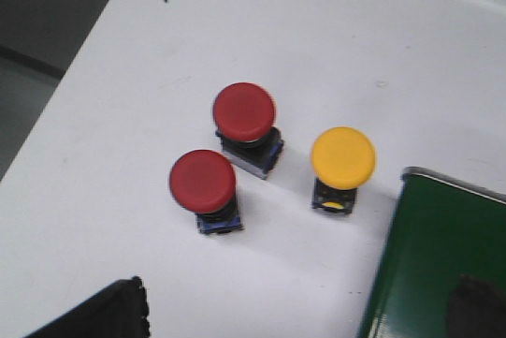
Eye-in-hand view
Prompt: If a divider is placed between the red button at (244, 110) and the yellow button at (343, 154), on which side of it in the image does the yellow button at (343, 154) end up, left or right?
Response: right

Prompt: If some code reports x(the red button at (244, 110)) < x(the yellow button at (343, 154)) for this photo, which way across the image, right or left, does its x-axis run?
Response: right

